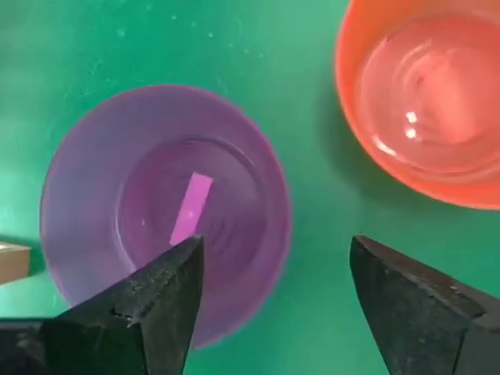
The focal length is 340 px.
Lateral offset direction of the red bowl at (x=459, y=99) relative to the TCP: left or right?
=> I'd say right.
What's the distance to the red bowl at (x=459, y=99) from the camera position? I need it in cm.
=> Roughly 16.7 centimetres from the viewpoint.
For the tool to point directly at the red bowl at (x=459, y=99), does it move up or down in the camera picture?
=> Up, as the camera sees it.
